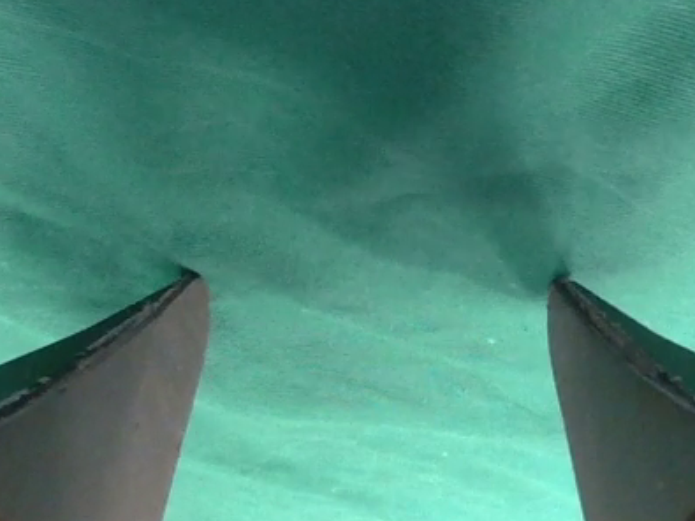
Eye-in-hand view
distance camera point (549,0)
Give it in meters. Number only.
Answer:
0.09
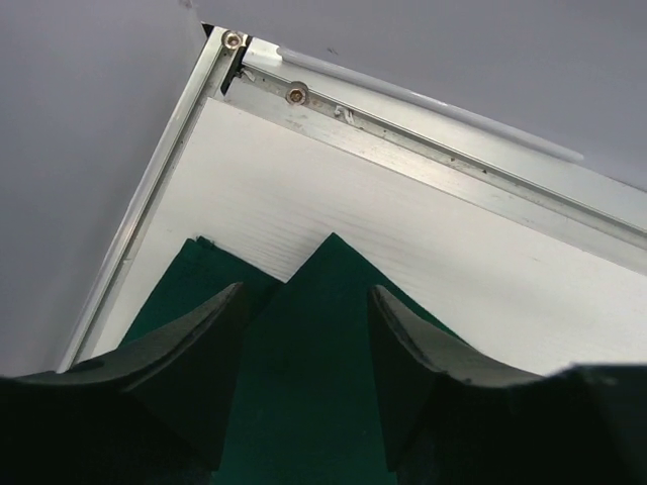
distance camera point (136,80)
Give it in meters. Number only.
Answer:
0.19
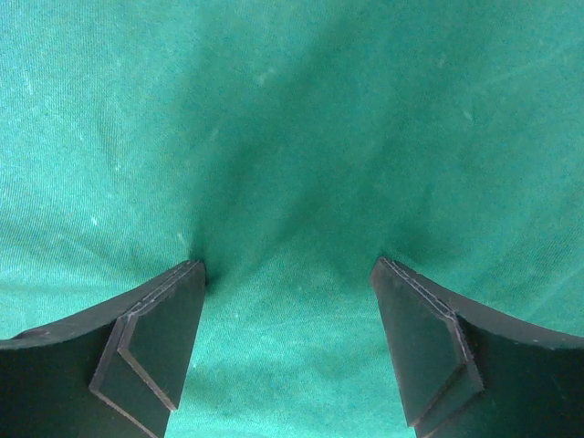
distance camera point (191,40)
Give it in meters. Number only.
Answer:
0.11
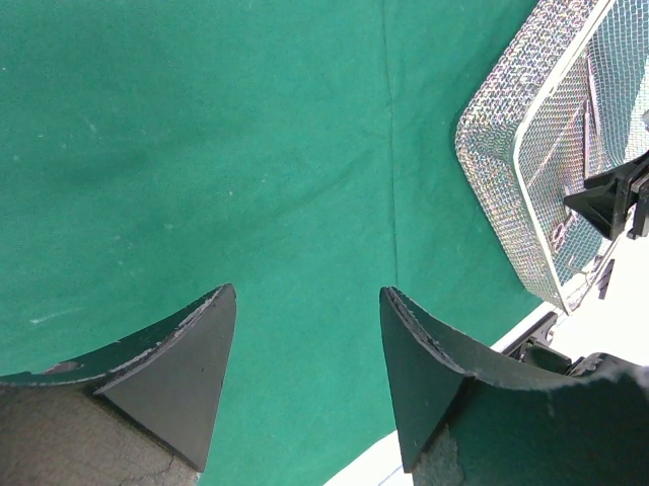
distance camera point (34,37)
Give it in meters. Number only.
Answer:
0.17
